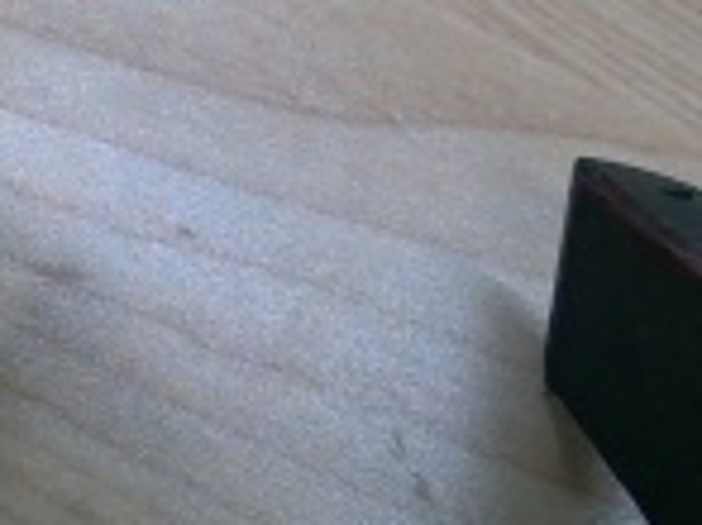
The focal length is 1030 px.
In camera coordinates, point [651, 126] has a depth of 0.128 m.
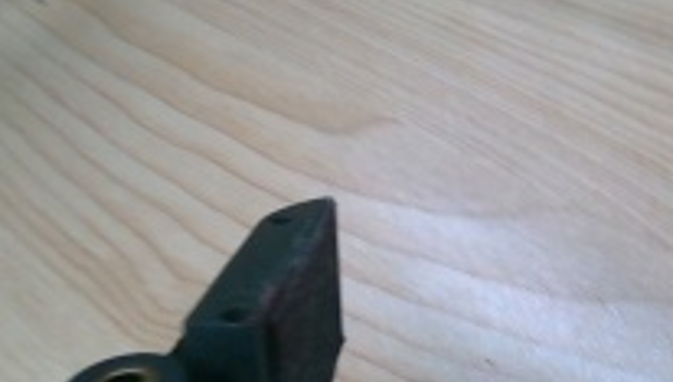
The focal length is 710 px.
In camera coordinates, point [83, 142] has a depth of 0.212 m.
